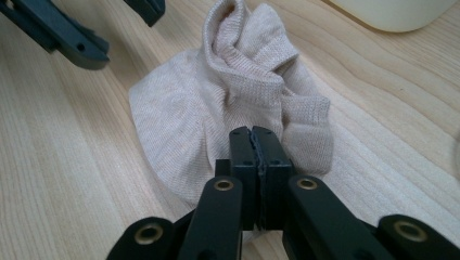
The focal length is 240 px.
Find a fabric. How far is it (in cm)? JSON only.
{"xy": [233, 83], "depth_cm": 9.4}
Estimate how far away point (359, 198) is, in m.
0.107
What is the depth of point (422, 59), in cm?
13.4
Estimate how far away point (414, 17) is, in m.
0.129
